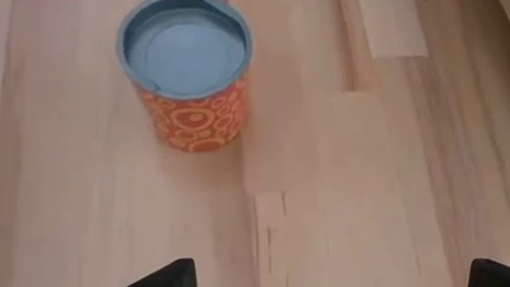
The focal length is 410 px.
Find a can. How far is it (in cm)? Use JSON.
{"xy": [182, 38], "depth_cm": 21.2}
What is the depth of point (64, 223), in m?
0.223
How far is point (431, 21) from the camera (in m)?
0.300
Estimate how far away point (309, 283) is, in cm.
22.8
